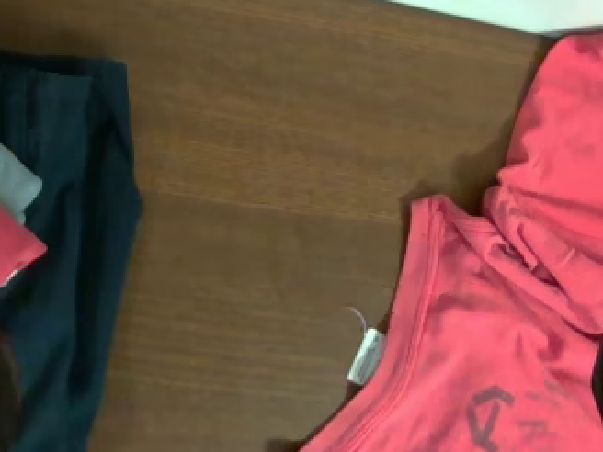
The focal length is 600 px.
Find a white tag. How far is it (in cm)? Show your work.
Pixel: (368, 357)
Opposite edges: (356, 382), (378, 333)
Apparent span = √((378 − 356)² + (382 − 333)²) = 54 px
Physical span ≈ 3.0 cm
Depth = focal length × physical span ÷ apparent span = 600 × 3.0 ÷ 54 = 33.3 cm
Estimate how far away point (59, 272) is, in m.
0.290
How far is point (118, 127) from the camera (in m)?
0.323
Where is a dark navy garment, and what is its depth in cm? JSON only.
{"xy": [45, 105], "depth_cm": 28.6}
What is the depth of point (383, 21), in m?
0.392
